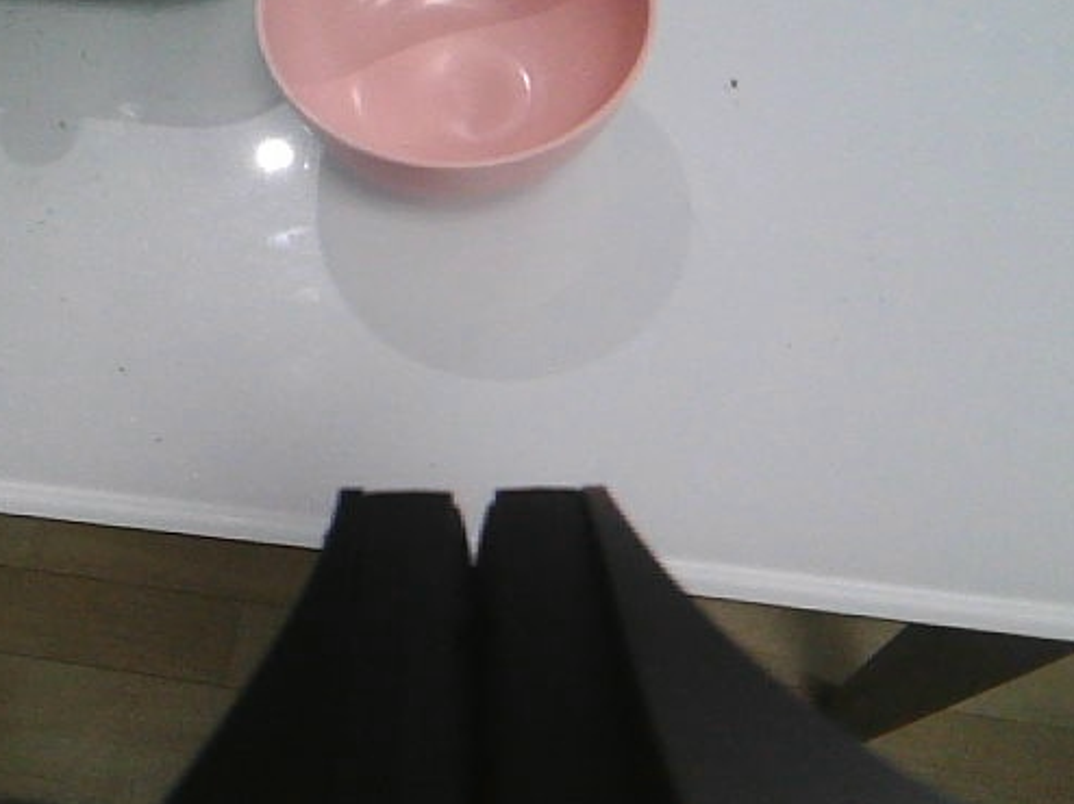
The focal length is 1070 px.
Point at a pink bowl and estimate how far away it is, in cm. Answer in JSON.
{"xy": [457, 3], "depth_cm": 40.4}
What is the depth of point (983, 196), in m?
0.39
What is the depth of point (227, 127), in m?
0.41
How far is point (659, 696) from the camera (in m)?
0.07
